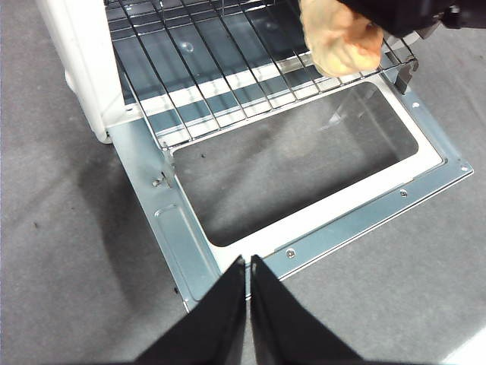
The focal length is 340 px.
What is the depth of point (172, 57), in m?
0.33
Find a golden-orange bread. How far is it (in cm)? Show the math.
Position in the image: (343, 41)
Opposite edges: (304, 38), (382, 38)
Apparent size = 382 - 304 = 78 px
True size: about 5.8 cm
Depth = focal length * true size / apparent size = 340 * 5.8 / 78 = 25.3 cm
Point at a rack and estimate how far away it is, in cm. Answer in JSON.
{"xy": [206, 66], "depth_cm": 33.5}
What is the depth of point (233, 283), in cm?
9.6
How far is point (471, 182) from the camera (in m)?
0.38
